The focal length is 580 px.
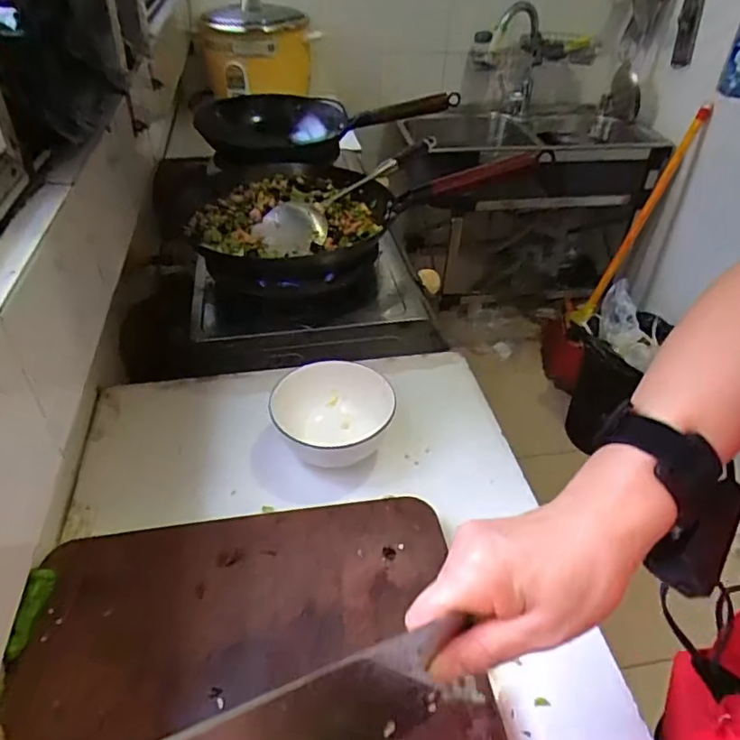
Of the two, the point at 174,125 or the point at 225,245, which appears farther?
the point at 174,125

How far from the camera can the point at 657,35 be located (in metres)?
2.138

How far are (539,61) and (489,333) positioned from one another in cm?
105.0

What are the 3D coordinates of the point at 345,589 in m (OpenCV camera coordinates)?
(-0.021, 0.183, 0.480)

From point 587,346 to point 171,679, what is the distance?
4.808 feet

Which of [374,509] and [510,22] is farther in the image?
[510,22]

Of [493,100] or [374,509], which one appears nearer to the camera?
[374,509]

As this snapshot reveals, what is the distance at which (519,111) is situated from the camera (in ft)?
7.320

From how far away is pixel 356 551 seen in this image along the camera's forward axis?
50.3cm

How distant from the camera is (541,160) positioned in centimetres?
176.2

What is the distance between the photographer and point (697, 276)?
1.641 meters

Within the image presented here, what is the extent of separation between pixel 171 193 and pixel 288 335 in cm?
47.0

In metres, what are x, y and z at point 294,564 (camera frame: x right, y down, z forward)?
(-0.064, 0.166, 0.492)

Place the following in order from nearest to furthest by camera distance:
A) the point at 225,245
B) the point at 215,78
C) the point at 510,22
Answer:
the point at 225,245 → the point at 215,78 → the point at 510,22

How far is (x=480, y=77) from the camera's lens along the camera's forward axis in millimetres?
2053

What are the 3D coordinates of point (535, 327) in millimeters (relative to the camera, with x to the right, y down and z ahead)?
(699, -181, 2430)

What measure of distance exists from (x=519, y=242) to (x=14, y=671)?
2.200m

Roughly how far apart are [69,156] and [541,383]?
189.9 cm

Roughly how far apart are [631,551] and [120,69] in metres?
0.745

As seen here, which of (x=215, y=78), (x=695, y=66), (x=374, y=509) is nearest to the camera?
(x=374, y=509)

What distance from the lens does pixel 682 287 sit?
1698 millimetres

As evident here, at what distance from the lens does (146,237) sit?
0.979 metres

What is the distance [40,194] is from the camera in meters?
0.464
